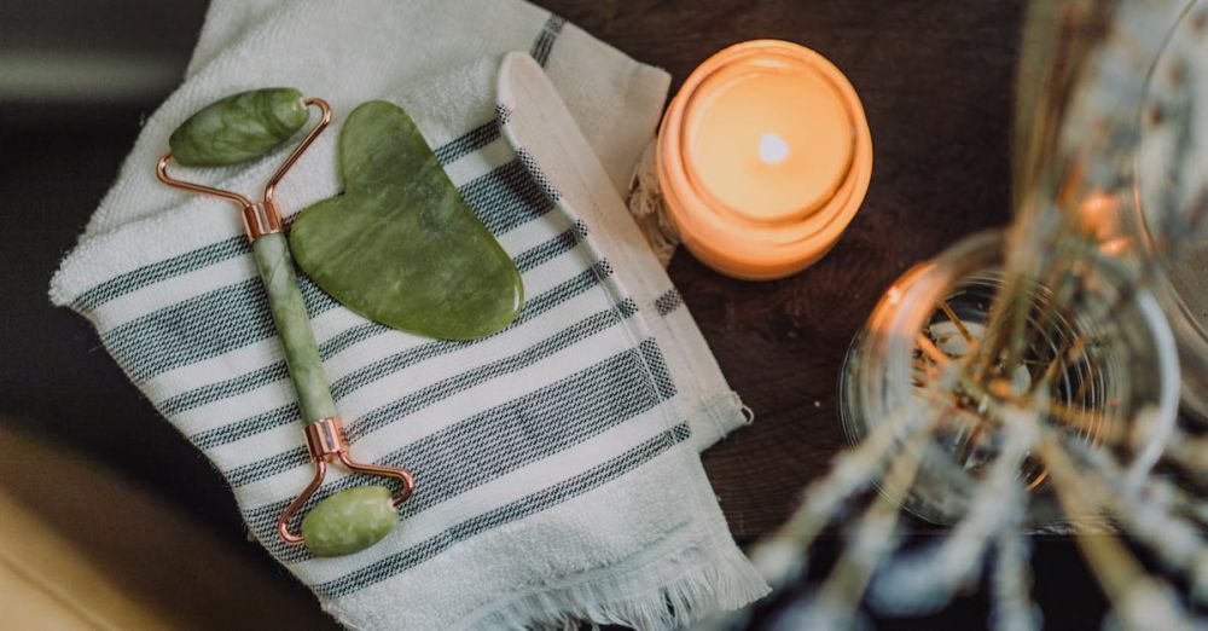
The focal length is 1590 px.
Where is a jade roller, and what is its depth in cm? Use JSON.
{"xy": [286, 306], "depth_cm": 48.6}
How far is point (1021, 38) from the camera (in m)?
0.509
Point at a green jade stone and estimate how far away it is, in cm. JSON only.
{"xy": [404, 238], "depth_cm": 49.0}
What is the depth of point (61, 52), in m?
0.561
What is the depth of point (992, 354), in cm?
42.1
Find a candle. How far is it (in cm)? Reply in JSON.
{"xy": [764, 158], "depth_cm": 48.8}
